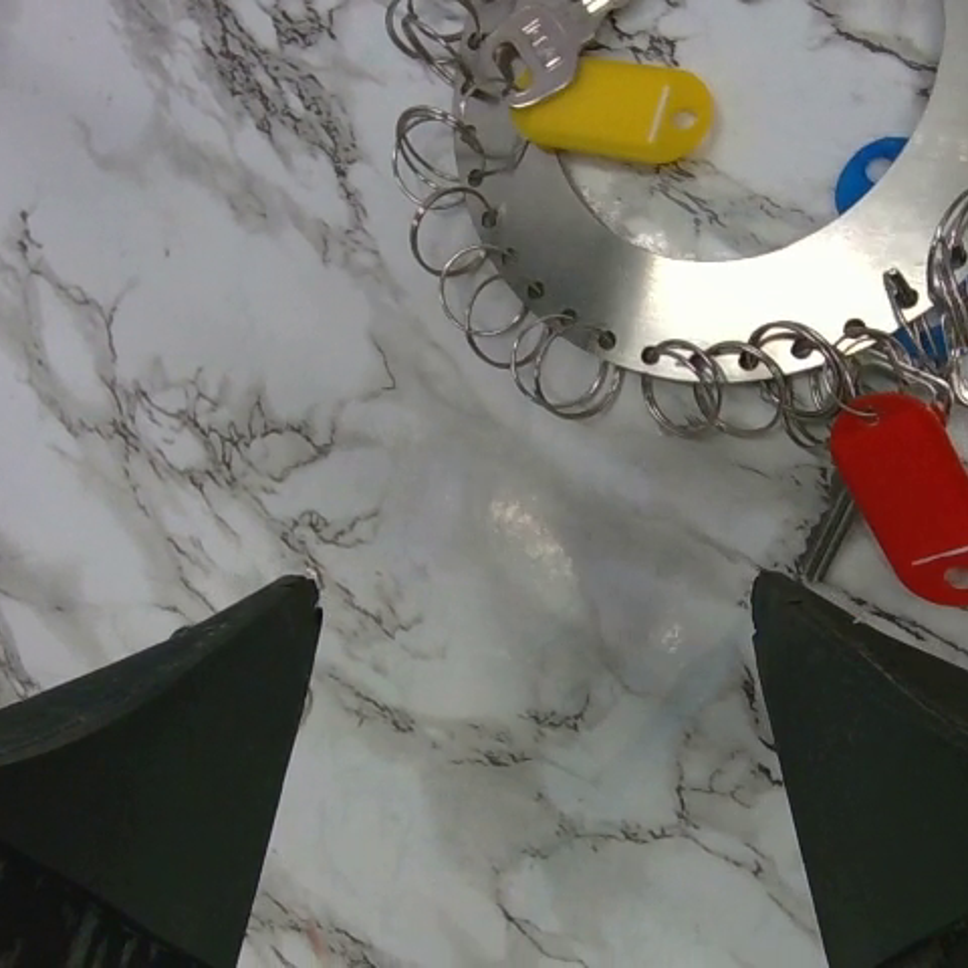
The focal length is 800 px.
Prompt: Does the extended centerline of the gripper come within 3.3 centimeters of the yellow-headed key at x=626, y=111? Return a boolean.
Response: False

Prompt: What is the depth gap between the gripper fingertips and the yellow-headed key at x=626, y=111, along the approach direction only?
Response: 10.1 centimeters.

